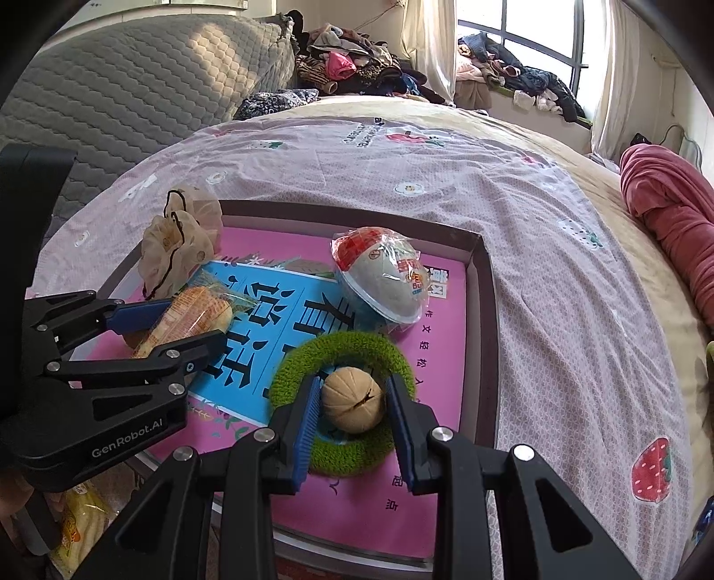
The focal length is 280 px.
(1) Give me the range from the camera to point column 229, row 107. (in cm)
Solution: About 74.5 cm.
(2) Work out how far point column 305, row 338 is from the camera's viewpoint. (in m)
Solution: About 0.172 m.
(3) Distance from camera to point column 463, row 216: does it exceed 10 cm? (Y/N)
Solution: Y.
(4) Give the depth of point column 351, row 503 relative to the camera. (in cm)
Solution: About 11.0 cm.
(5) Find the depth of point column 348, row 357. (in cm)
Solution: About 14.8 cm.
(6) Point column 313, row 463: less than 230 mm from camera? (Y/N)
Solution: Y.
